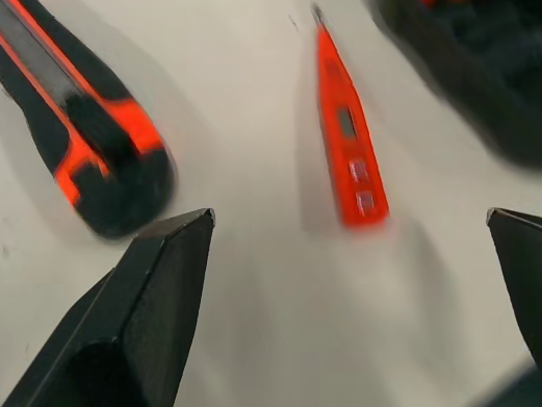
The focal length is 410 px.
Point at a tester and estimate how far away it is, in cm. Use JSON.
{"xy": [345, 133], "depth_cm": 16.0}
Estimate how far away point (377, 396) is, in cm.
12.7
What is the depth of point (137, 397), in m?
0.06
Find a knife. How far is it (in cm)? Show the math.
Position in the image: (80, 149)
Edge pixels: (26, 120), (110, 67)
Apparent span = √((110 − 26)² + (120 − 67)²) = 99 px
True span ≈ 3.6 cm
Depth = focal length × true span / apparent span = 410 × 3.6 / 99 = 14.9 cm
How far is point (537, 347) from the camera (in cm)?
8.3
